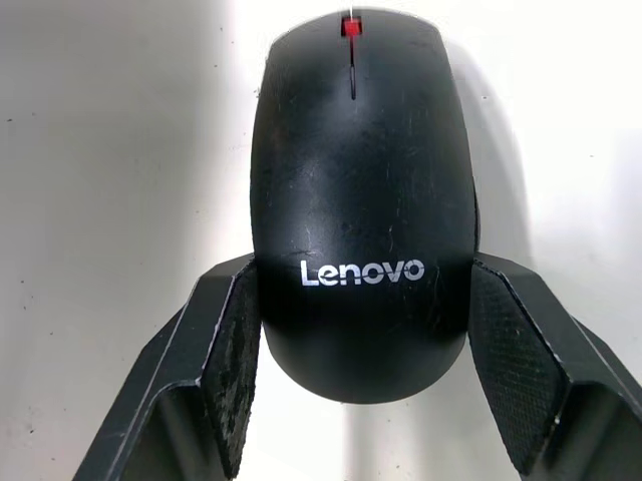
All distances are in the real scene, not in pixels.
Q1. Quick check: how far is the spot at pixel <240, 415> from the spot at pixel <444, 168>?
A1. 2.6 in.

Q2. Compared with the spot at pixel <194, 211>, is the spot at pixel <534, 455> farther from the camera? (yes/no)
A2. No.

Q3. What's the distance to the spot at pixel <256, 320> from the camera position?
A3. 3.4 in.

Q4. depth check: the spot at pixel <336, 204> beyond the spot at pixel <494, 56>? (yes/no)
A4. No.

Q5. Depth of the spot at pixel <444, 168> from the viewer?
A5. 3.5 in.

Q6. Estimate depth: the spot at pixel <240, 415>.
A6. 2.8 in.

